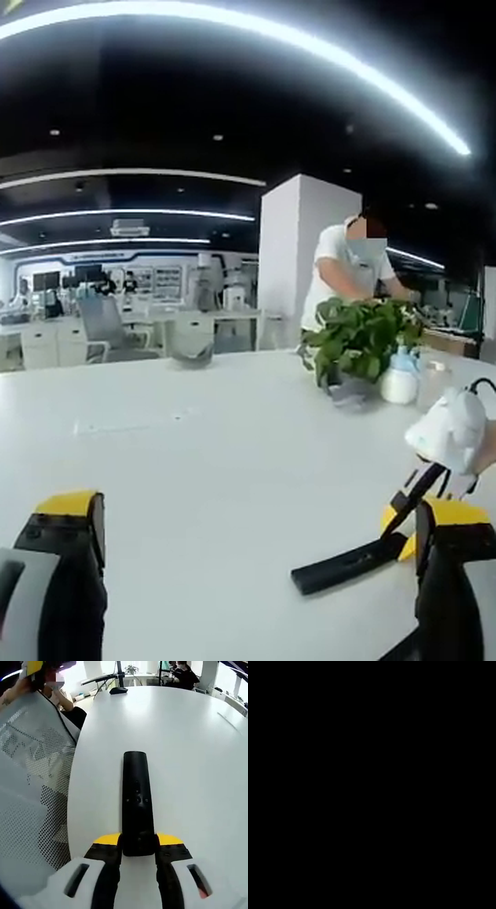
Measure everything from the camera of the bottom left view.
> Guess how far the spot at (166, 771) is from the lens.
It's about 15.8cm away.
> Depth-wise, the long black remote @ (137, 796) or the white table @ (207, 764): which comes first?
The nearer one is the long black remote.
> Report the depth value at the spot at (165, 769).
16.1cm, roughly.
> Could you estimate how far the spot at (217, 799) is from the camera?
The camera is 12.1cm from the spot at (217, 799).
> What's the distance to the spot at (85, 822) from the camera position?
It's 13.9cm away.
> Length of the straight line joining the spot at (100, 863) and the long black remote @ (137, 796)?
They're about 8.8cm apart.
